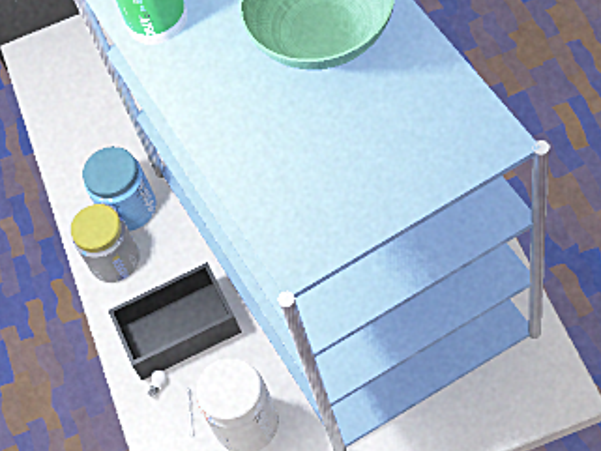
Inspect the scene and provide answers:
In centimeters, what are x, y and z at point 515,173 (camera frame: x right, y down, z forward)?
(45.4, -11.0, 274.2)

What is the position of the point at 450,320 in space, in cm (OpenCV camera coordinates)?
(16.4, 10.5, 141.1)

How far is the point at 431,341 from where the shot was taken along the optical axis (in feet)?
4.601

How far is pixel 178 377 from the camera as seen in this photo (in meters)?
1.583

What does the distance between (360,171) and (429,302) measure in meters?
0.275

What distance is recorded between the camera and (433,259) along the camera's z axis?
4.261 ft

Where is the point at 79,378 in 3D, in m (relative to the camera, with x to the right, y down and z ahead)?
(-0.462, 0.321, 2.654)

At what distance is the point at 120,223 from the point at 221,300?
0.162 meters

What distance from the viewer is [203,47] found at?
1.300 m

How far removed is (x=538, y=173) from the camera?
1.212 m

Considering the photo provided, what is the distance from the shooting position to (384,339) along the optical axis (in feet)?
4.630

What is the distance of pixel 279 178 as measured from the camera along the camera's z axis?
121.1cm

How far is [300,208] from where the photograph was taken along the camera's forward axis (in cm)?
119.2

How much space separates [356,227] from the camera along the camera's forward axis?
46.21 inches
